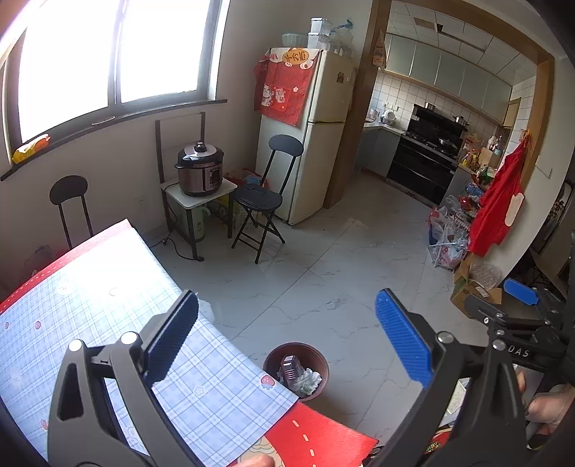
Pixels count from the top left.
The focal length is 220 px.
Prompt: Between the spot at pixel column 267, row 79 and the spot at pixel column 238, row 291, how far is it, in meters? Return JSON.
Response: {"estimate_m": 1.47}

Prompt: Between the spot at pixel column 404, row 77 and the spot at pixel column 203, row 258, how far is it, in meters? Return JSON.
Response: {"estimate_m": 3.49}

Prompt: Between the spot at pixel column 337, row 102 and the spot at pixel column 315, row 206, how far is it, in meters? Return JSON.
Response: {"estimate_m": 0.92}

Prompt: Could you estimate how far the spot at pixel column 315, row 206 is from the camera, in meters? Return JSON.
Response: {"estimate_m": 1.96}

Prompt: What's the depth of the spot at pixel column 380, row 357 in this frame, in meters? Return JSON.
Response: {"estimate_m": 1.04}

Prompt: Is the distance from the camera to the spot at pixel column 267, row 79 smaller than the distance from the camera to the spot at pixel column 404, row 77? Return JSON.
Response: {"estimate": true}

